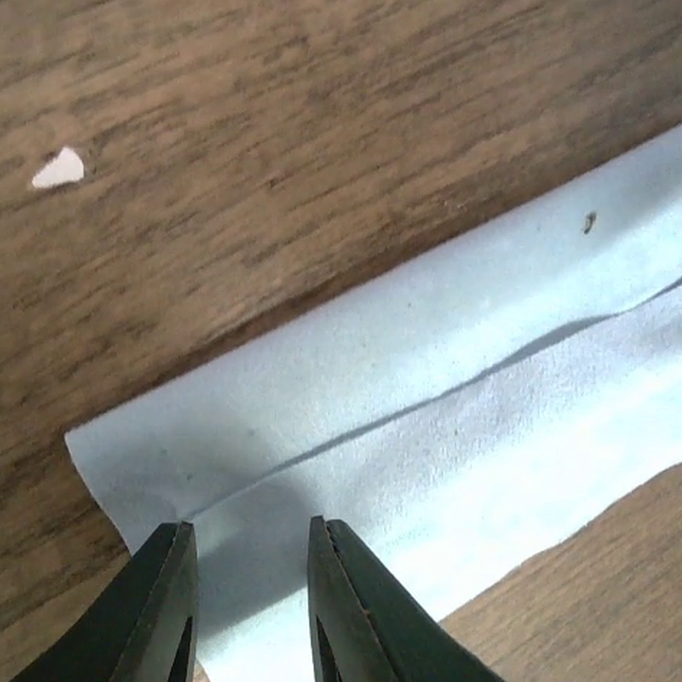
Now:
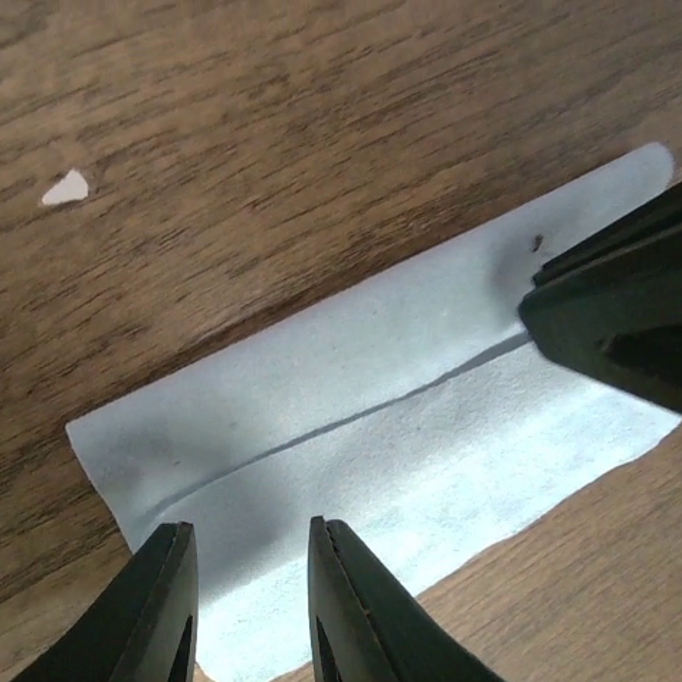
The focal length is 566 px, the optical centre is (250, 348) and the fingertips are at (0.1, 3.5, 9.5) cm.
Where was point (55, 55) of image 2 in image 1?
[43, 15]
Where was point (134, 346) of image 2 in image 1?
[140, 345]
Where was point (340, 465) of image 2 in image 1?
[370, 474]
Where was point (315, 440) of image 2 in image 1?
[342, 448]
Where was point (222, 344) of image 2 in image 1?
[238, 342]
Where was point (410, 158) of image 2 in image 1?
[445, 129]
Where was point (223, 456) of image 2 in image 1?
[241, 468]
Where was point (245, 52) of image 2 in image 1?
[259, 9]
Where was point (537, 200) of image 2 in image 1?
[586, 175]
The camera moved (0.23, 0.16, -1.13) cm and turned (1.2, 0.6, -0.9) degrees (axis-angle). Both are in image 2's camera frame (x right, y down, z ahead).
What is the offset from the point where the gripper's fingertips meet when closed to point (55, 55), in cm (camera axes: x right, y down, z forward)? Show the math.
In image 1: (43, 15)
Lens distortion: small
With the camera's turn undone = (43, 15) rotated by (-1.2, -0.6, 0.9) degrees = (44, 26)
Parallax in y = 26 − 55 = -29 px
Pixels from centre = 26 − 348 = -322 px
Depth = (focal length × move down − pixels from centre × move ahead) / parallax = (566 × 0.16 − (-322) × (-1.13)) / (-29) = (90.56 − 363.86) / (-29) = -273.3 / (-29) = 9.4 cm
Right of the camera = (x − centre x) × depth / focal length = (55 − 250) × 9.4 / 566 = -3.2 cm
Down from the camera = (y − centre y) × depth / focal length = (55 − 348) × 9.4 / 566 = -4.9 cm
From the fingertips = (right, down, depth) − fingertips = (-3.2, -4.9, 9.4) − (0.1, 3.5, 9.5) = (-3.3, -8.4, -0.1) cm
Would closing now pinch that exact spot? no
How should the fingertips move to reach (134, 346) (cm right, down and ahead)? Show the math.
In image 1: (140, 345)
Lens distortion: small
With the camera's turn undone = (140, 345) rotated by (-1.2, -0.6, 0.9) degrees = (134, 355)
Parallax in y = 355 − 346 = 9 px, too small to triangulate
Depth by eye ≈ 10.3 cm
Right of the camera = (x − centre x) × depth / focal length = (134 − 250) × 10.3 / 566 = -2.1 cm
Down from the camera = (y − centre y) × depth / focal length = (346 − 348) × 10.3 / 566 = 0.0 cm
From the fingertips = (right, down, depth) − fingertips = (-2.1, 0.0, 10.3) − (0.1, 3.5, 9.5) = (-2.2, -3.5, 0.8) cm
Would closing now pinch that exact spot? no
